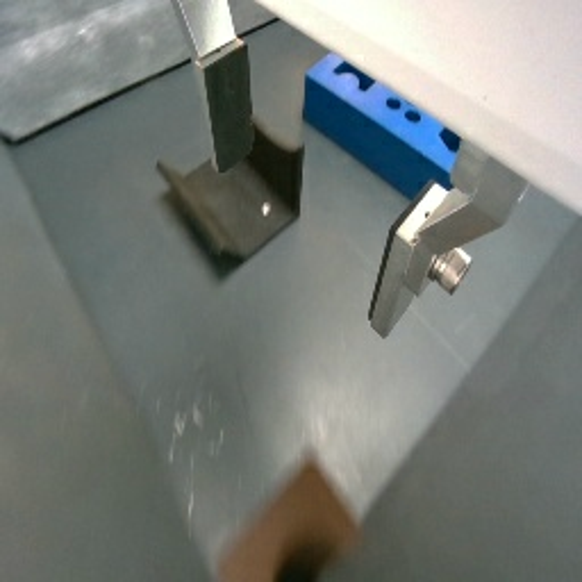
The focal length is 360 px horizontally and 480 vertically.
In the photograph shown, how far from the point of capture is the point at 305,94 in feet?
1.503

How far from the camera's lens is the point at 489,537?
0.203m

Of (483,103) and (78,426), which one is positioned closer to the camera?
(483,103)

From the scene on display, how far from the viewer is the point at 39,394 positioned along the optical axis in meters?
0.248

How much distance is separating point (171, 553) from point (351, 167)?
0.360m

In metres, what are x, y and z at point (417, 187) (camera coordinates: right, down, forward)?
(0.152, -0.089, 0.406)

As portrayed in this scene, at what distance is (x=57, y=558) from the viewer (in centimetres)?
19.4

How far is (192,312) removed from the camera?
343mm

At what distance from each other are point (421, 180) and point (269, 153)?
17.2cm

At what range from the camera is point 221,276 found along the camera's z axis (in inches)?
14.29

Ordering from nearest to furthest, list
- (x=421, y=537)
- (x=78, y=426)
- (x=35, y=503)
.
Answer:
(x=35, y=503) → (x=421, y=537) → (x=78, y=426)

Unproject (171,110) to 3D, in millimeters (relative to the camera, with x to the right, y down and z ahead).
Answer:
(-154, -185, 482)

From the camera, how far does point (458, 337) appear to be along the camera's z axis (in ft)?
1.115

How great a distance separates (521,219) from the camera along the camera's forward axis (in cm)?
41.1

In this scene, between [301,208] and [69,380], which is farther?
[301,208]

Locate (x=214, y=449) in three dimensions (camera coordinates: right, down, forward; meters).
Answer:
(-0.056, 0.096, 0.287)

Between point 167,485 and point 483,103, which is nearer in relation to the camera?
point 483,103

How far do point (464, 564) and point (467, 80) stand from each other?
21.0 cm

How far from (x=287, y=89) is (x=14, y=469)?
0.455 metres

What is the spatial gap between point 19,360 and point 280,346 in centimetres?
20.3

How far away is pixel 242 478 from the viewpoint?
278 mm

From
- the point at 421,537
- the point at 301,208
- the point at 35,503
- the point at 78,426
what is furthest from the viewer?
the point at 301,208

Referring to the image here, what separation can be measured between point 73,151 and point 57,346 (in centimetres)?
24.3
